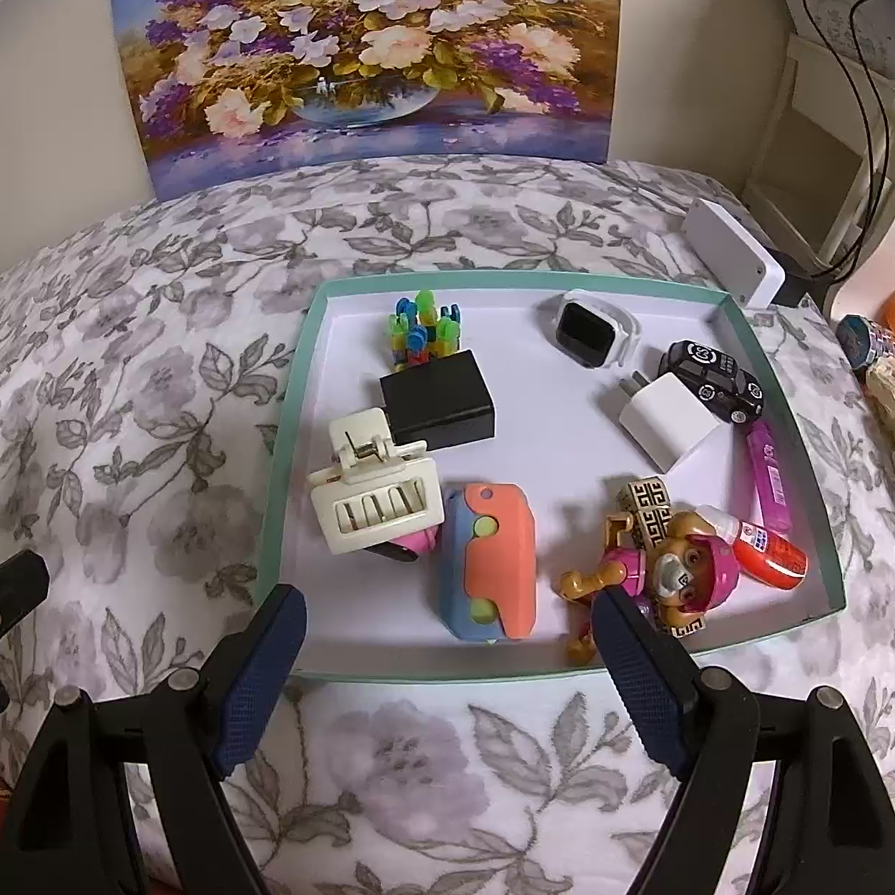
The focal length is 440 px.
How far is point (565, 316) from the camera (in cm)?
24.4
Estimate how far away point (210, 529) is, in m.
0.217
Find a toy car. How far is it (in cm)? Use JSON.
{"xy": [711, 374], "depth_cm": 21.9}
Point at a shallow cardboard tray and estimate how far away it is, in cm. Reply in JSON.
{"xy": [560, 442], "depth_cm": 23.1}
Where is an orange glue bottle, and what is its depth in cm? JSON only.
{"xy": [763, 552], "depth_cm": 17.8}
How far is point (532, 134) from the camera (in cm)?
38.0
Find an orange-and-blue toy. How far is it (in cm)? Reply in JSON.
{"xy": [489, 523], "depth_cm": 19.2}
